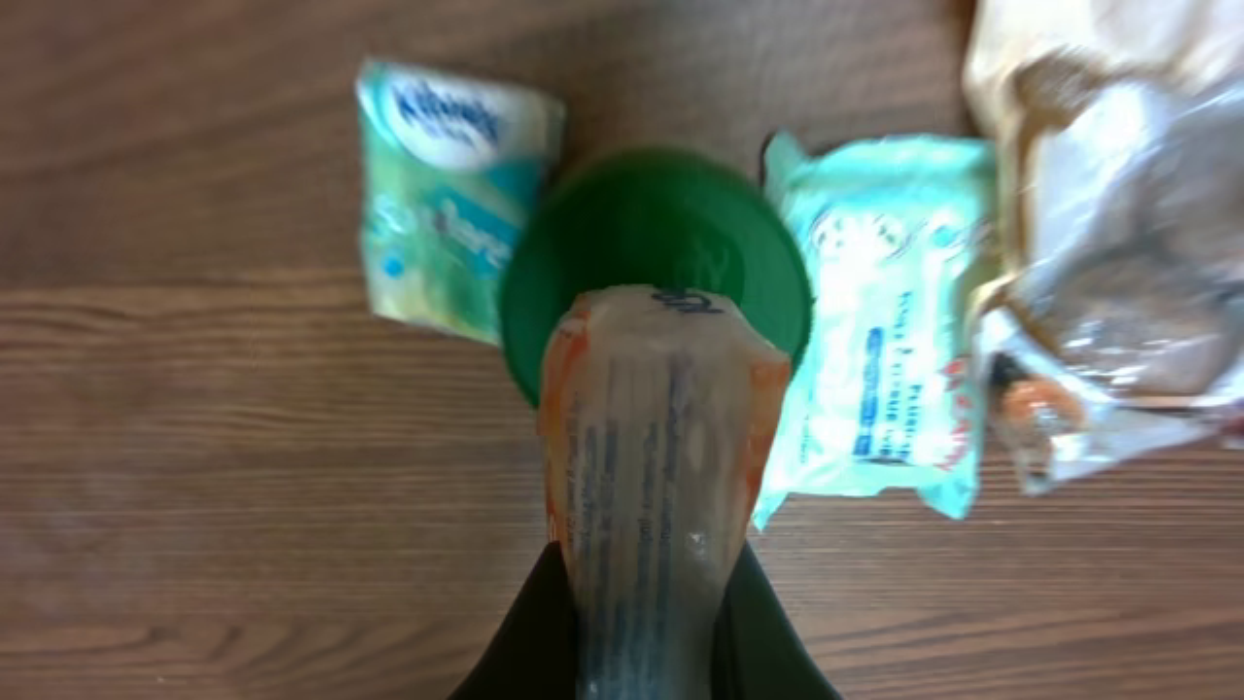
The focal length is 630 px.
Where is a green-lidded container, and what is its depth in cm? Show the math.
Pixel: (654, 220)
Endpoints: (501, 289), (796, 245)
Size in the image = sqrt((796 - 501)^2 + (289 - 245)^2) = 298 px
Actual size: about 6.0 cm
Distance from the camera = focal length * actual size / size in the image = 630 * 6.0 / 298 = 12.7 cm
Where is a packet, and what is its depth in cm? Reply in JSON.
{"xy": [883, 203], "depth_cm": 18.2}
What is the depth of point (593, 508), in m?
0.067
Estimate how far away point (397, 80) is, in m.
0.168
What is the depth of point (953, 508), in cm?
21.6
